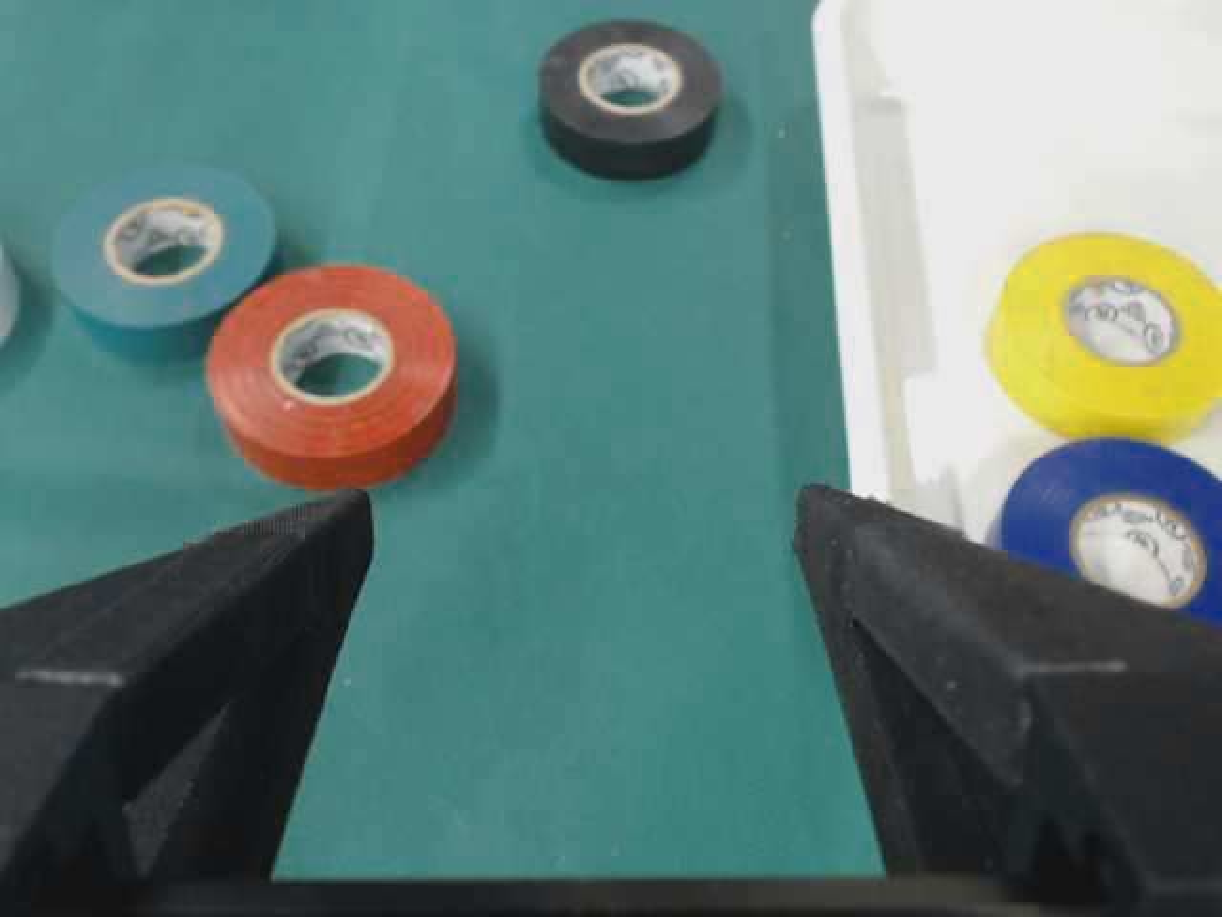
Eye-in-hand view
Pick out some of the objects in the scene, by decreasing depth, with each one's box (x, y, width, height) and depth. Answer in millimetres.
1. black tape roll: [540, 21, 182, 157]; 454 mm
2. white plastic tray: [813, 0, 409, 539]; 452 mm
3. blue tape roll: [52, 166, 223, 191]; 408 mm
4. yellow tape roll: [987, 235, 235, 206]; 397 mm
5. red tape roll: [206, 266, 250, 223]; 355 mm
6. blue tape roll: [991, 439, 231, 184]; 350 mm

